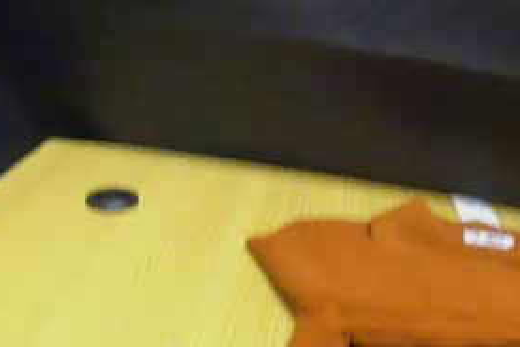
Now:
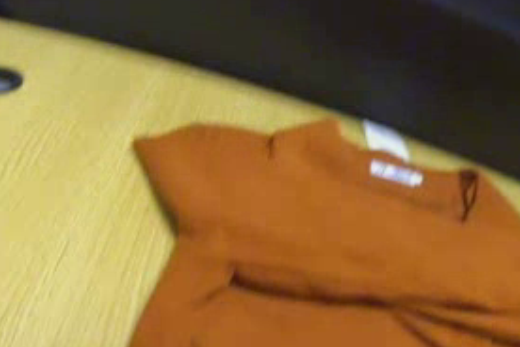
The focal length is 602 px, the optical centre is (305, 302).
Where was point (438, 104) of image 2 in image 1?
[514, 168]
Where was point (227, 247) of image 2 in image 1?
[340, 319]
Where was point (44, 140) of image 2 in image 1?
[166, 248]
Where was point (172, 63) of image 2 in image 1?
[269, 167]
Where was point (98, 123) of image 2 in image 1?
[213, 228]
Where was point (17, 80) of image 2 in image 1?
[133, 198]
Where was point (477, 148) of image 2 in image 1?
out of view
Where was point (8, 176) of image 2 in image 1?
[139, 279]
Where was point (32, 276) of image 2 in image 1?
out of view
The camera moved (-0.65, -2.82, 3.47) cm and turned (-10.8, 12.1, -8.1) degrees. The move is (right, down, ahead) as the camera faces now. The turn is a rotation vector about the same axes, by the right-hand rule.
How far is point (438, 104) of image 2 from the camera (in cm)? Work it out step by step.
In image 1: (514, 168)
Lens distortion: too large to triangulate
Depth: about 57.5 cm
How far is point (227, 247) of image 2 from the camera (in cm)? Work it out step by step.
In image 1: (340, 319)
Lens distortion: too large to triangulate
Depth: about 39.0 cm
